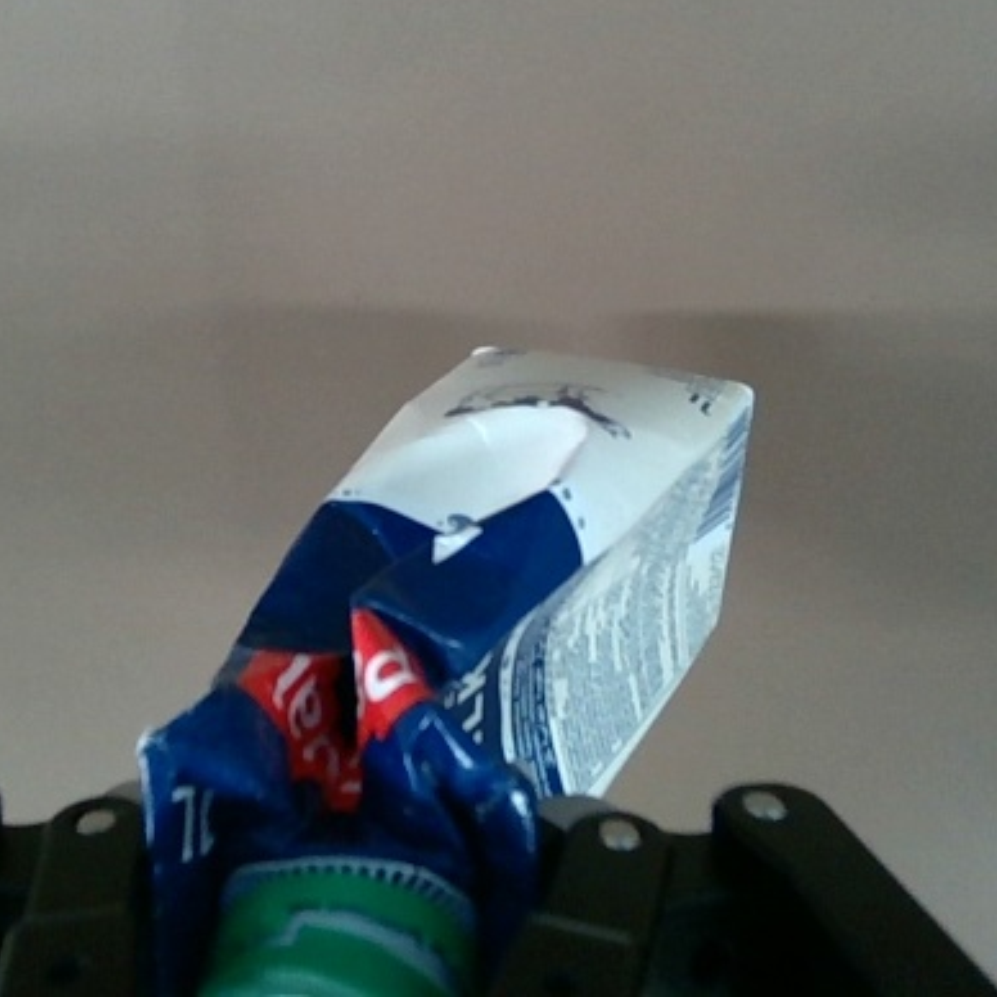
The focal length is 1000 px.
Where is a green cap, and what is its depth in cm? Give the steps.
Position in the image: (317, 926)
Edge pixels: (219, 926), (471, 926)
Size in the image = 471 - 219 = 252 px
Real size: about 2.4 cm
Distance = focal length * real size / size in the image = 1000 * 2.4 / 252 = 9.5 cm
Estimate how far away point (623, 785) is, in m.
0.45
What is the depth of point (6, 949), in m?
0.09
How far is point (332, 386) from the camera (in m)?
0.39
